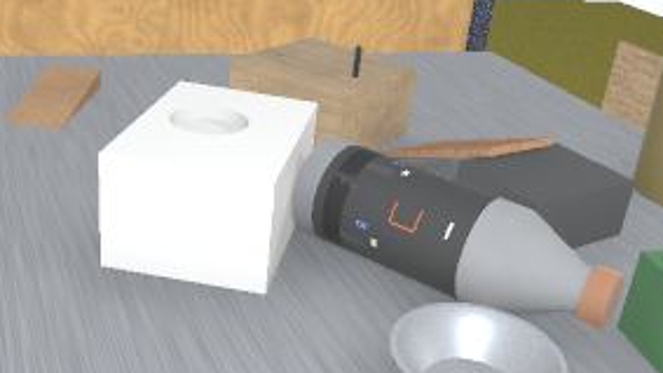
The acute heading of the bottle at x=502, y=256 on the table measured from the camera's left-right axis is 36°.
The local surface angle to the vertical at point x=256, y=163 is 90°.
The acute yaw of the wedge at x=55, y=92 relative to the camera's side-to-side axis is 88°.
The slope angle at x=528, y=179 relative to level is 0°.
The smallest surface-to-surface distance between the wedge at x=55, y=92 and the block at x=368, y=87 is 0.114 m.
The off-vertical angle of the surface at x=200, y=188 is 0°.
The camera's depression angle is 25°.
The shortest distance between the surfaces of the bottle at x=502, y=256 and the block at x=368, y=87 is 0.071 m.
